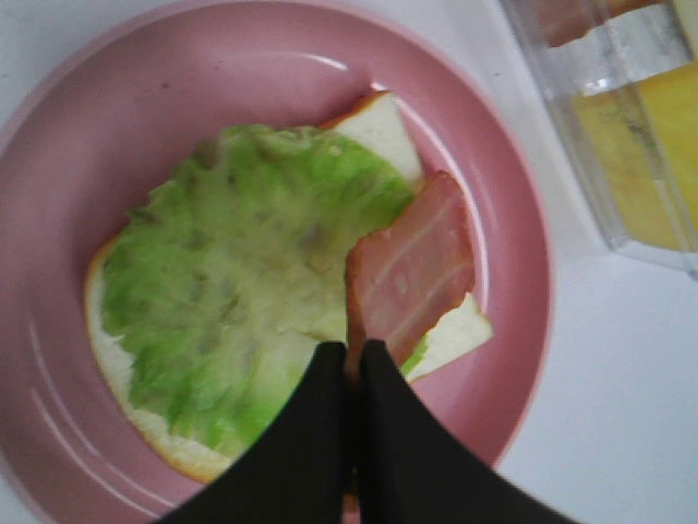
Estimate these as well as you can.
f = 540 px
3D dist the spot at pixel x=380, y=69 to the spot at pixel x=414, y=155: 3.5 cm.
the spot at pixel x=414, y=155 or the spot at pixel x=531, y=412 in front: The spot at pixel x=414, y=155.
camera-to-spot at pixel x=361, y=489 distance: 10.2 cm.
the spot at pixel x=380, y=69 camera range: 20.1 cm.
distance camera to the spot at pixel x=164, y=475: 19.1 cm.
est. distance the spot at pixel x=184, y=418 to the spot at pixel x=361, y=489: 9.2 cm.
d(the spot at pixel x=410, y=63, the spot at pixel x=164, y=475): 17.1 cm.
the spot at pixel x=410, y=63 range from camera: 19.7 cm.
